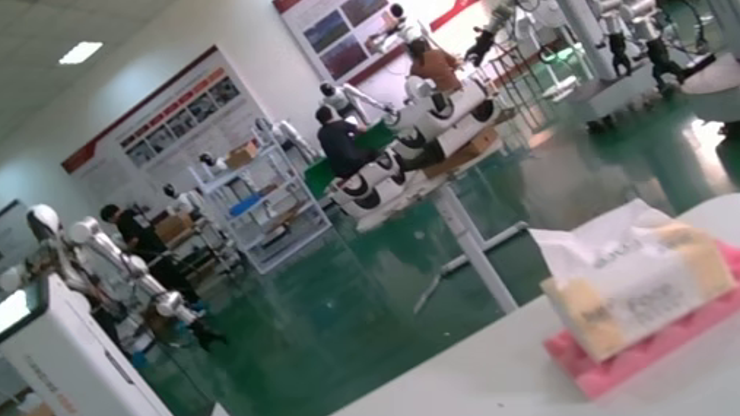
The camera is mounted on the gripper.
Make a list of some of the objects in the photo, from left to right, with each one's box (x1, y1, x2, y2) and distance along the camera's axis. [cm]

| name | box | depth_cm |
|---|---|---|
| wall poster board | [63, 47, 266, 212] | 651.0 |
| cardboard box | [423, 127, 499, 180] | 197.9 |
| white tissue pack | [531, 200, 736, 362] | 57.3 |

